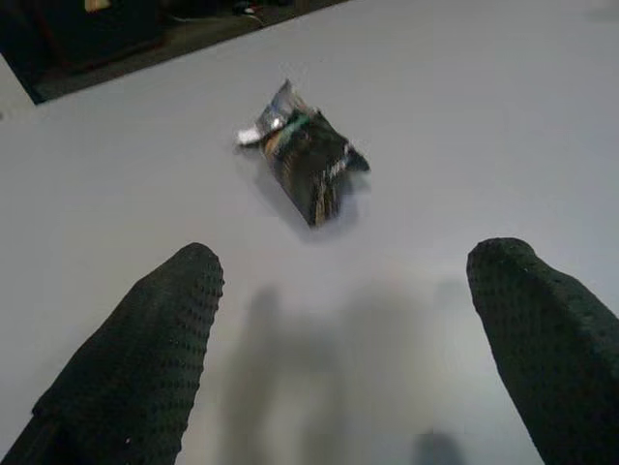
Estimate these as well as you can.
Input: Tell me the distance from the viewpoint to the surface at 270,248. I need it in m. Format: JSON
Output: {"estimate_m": 0.183}
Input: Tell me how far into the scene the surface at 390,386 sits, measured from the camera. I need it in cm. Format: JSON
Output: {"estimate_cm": 12.7}
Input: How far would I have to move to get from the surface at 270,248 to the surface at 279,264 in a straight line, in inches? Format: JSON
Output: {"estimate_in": 0.5}
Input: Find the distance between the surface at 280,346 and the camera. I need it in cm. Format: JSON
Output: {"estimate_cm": 14.4}
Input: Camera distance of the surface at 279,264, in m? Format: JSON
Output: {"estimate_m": 0.174}
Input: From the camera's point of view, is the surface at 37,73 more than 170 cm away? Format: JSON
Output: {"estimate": false}
